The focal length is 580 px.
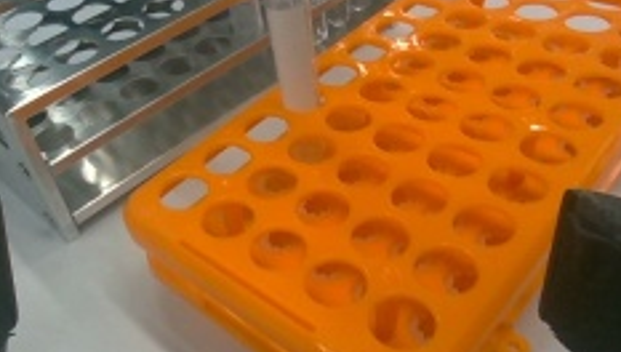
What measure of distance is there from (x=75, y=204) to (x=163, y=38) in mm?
82

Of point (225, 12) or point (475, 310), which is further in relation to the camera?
point (225, 12)

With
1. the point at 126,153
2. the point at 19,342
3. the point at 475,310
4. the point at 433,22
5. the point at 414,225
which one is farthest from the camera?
the point at 433,22

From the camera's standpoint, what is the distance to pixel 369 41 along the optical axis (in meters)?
0.274

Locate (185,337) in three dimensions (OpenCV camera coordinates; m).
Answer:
(-0.048, 0.062, 0.213)

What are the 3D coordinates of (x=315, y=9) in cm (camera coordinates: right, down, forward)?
(0.2, -8.7, 31.6)

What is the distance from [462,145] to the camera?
21.4 cm

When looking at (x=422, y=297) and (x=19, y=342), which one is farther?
(x=19, y=342)

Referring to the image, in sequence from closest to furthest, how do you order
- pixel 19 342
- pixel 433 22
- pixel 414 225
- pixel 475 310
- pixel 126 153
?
pixel 475 310, pixel 414 225, pixel 19 342, pixel 126 153, pixel 433 22

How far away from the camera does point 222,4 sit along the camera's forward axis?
0.264m

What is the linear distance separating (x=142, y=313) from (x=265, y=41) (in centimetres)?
14.9

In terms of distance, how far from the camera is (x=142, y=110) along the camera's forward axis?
0.254 m

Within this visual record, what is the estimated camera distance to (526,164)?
20.4 centimetres

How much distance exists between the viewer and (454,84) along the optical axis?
0.814 feet

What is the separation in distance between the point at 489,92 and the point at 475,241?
76 millimetres

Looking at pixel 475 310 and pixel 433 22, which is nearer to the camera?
pixel 475 310

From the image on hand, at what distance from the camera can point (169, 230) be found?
18.9 cm

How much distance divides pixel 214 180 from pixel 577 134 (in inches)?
4.99

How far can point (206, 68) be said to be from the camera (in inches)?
10.87

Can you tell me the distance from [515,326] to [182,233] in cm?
12.3

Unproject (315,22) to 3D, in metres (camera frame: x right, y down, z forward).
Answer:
(0.002, -0.083, 0.325)

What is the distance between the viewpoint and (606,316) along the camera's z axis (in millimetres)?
82

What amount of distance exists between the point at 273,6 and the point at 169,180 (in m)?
0.072
